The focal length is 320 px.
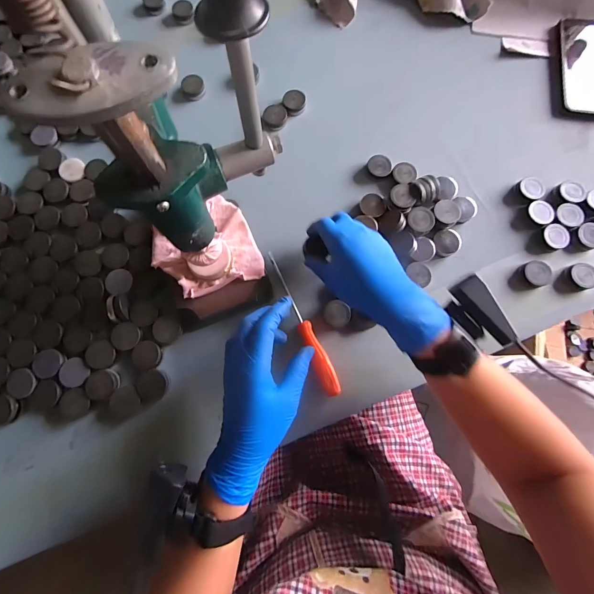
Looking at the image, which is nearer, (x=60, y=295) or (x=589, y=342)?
(x=60, y=295)

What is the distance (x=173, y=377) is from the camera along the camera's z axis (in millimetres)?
385

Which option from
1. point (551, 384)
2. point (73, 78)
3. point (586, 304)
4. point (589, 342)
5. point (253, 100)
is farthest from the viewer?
point (589, 342)

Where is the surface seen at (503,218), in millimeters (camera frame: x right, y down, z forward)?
(276, -107, 449)

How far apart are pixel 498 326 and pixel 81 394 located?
444 mm

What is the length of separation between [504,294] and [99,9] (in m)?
0.488

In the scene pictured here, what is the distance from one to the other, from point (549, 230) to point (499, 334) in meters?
0.223

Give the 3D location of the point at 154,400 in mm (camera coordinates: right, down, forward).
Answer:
(-167, 119, 373)

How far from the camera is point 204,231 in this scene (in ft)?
0.898

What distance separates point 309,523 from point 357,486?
77 millimetres

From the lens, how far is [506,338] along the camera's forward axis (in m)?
0.312

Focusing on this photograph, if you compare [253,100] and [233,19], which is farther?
[253,100]

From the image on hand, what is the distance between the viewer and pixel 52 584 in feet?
3.361

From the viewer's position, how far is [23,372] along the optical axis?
36.4 cm

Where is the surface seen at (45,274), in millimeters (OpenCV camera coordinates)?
(-315, -29, 384)

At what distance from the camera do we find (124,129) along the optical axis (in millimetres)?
152

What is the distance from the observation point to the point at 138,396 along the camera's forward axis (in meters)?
0.366

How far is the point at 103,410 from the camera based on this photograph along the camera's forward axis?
36.7cm

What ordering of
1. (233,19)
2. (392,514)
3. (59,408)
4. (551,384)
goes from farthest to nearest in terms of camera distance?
1. (551,384)
2. (392,514)
3. (59,408)
4. (233,19)

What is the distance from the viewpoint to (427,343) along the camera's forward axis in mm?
299

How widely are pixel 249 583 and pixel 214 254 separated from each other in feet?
1.261

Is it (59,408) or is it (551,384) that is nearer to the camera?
(59,408)

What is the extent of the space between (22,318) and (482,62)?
74.3 cm
